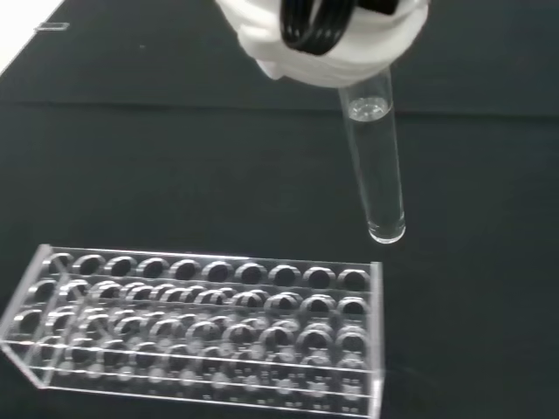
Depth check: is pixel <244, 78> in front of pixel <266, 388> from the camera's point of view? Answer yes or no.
No.
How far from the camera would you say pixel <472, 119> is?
Approximately 588 millimeters.
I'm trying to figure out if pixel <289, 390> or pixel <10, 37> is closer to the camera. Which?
Should be pixel <289, 390>.
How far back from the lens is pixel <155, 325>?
The depth is 426 millimeters.
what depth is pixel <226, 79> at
Approximately 667 millimeters.
